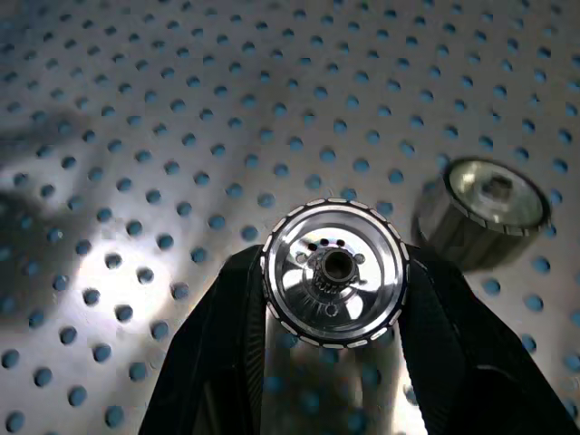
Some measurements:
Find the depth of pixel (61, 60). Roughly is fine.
0.19 meters
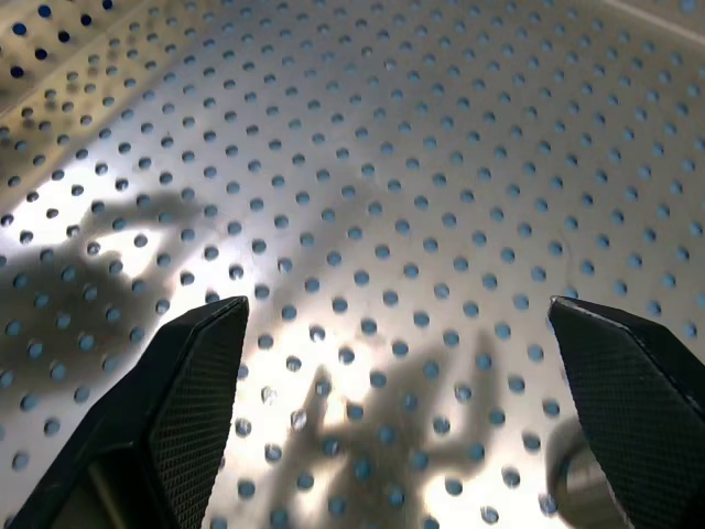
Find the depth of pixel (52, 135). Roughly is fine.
0.22 meters
